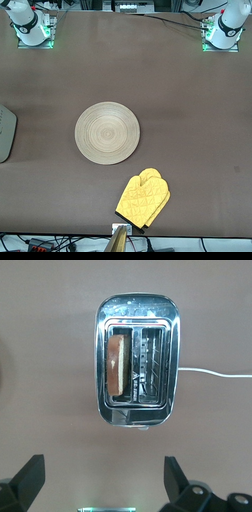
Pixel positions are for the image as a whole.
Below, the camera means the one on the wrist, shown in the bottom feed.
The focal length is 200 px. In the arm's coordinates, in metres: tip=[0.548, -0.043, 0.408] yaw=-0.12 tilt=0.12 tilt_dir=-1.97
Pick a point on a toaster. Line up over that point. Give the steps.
Toaster: at (137, 312)
Where the gripper would land: (116, 395)
Gap right in the picture ~ 0.037 m
Gap up in the picture ~ 0.140 m
Picture right, in the arm's axes = (cos(yaw), sin(yaw)) = (cos(-0.12), sin(-0.12)) = (0.993, -0.120)
Picture up, in the arm's axes = (-sin(yaw), cos(yaw)) = (0.120, 0.993)
Move = gap right * picture right + gap up * picture up = 0.037 * (0.993, -0.120) + 0.140 * (0.120, 0.993) = (0.054, 0.135) m
Goal = tip + move = (0.548, -0.043) + (0.054, 0.135) = (0.602, 0.092) m
Distance to move = sqrt(0.054**2 + 0.135**2) = 0.145 m
Lined up already (within 0.02 m)? 0.145 >= 0.02, so no
